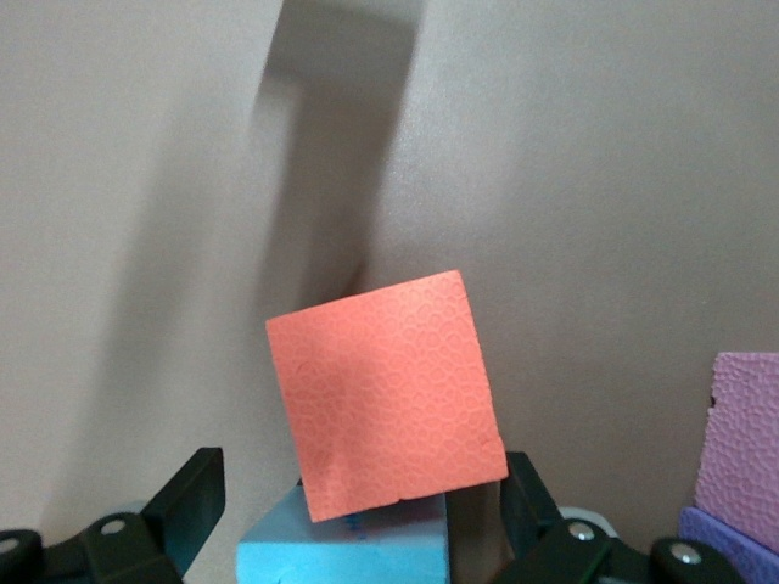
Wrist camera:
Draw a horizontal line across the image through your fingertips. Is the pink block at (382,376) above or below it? above
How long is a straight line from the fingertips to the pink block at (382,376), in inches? 2 in
